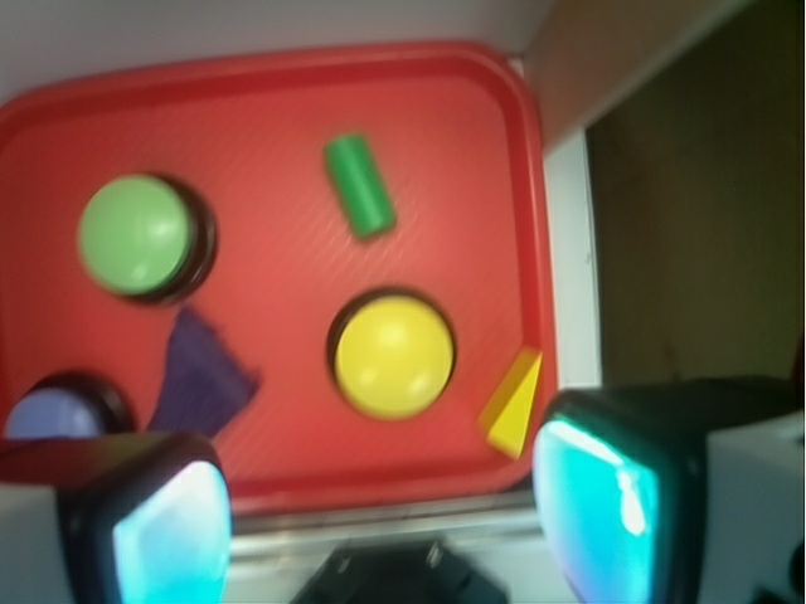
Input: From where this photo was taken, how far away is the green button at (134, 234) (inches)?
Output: 9.6 inches
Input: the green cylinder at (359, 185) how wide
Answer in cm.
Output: 2.9 centimeters
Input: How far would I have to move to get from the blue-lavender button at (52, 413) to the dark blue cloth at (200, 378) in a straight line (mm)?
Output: 99 millimeters
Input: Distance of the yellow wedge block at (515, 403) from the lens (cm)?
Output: 26.5 centimeters
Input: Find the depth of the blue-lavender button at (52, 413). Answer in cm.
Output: 25.3 centimeters
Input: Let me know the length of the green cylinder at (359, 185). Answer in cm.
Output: 6.2 centimeters
